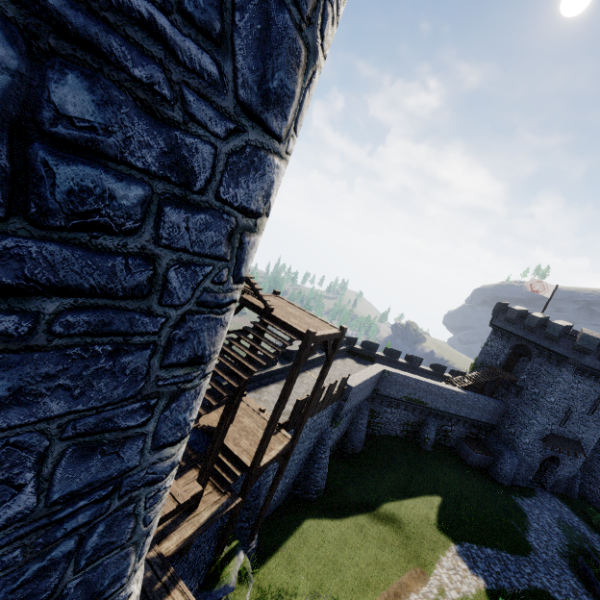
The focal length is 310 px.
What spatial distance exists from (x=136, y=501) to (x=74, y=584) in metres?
0.79

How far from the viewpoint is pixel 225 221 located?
243cm

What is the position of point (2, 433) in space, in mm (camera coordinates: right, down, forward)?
(-1717, 767, 1776)

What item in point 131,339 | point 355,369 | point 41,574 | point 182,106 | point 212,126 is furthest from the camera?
point 355,369

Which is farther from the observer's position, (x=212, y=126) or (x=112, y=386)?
(x=112, y=386)

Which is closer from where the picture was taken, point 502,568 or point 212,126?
point 212,126

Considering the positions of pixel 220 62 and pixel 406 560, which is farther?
pixel 406 560

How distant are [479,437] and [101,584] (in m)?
41.0

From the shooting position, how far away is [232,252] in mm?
2628

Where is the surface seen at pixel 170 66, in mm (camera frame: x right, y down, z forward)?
(-705, -1268, 1674)

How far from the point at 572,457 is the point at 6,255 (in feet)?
157

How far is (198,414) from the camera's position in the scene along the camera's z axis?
8193 mm

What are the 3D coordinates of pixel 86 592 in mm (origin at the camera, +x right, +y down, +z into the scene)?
(-2078, 2837, 2987)

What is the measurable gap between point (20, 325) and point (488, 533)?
104 ft

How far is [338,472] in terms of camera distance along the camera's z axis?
86.8ft

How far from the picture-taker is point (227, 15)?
1795 mm

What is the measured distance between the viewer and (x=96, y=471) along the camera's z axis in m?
2.45

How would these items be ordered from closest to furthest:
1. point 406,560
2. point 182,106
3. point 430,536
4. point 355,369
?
point 182,106 < point 406,560 < point 430,536 < point 355,369

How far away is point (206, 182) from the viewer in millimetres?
2145

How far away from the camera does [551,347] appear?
103 feet

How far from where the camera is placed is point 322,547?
18.9 metres

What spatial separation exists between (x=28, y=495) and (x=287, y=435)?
13658 millimetres

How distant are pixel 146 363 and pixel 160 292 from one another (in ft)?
1.99
